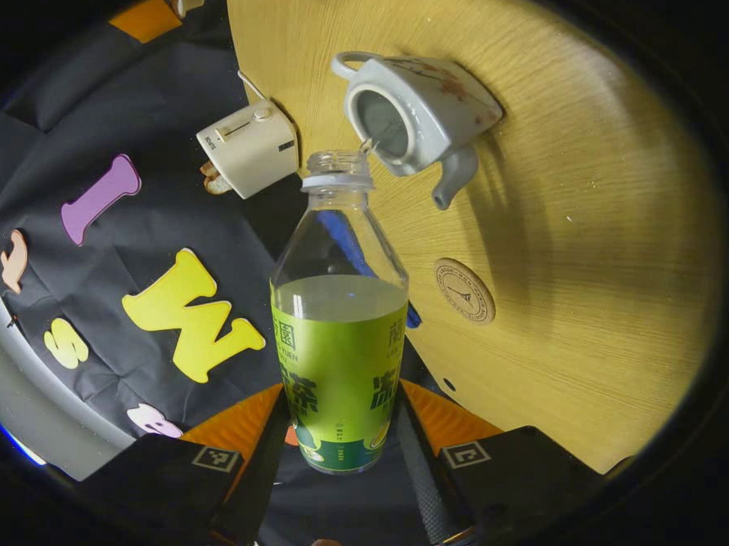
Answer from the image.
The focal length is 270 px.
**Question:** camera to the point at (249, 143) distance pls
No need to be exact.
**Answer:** Estimated at 13 in.

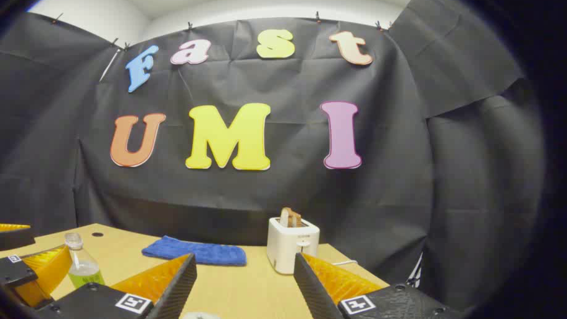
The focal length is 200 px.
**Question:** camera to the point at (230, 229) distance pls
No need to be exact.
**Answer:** Estimated at 28 in.

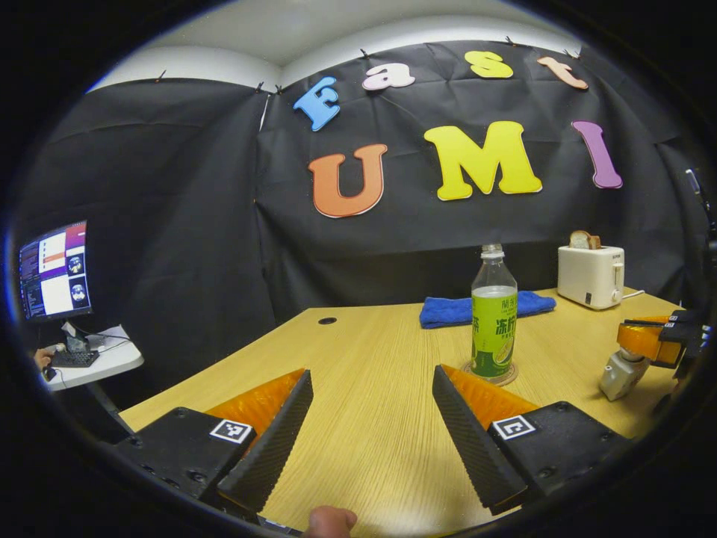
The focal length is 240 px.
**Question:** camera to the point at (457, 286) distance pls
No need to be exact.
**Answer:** Estimated at 25 in.

